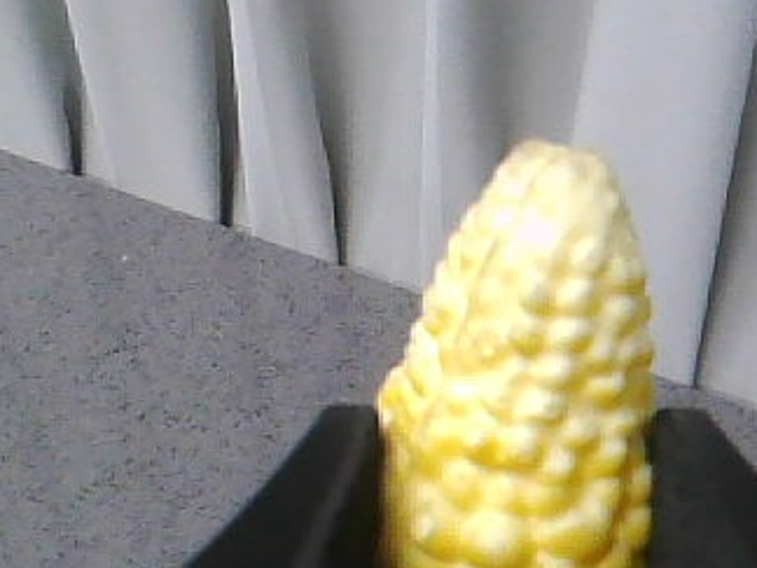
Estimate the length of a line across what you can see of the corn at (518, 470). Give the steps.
Physical size ≈ 2.3 cm
Edge pixels: (386, 470), (648, 470)
Size in the image = 648 - 386 = 262 px
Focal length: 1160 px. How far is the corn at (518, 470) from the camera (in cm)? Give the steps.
Distance from the camera = focal length × physical size / size in the image = 1160 × 2.3 / 262 = 10.2 cm
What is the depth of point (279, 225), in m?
0.80
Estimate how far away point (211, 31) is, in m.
0.75
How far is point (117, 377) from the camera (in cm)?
70.9
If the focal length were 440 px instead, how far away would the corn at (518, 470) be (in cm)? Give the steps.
Distance from the camera = focal length × physical size / size in the image = 440 × 2.3 / 262 = 3.9 cm
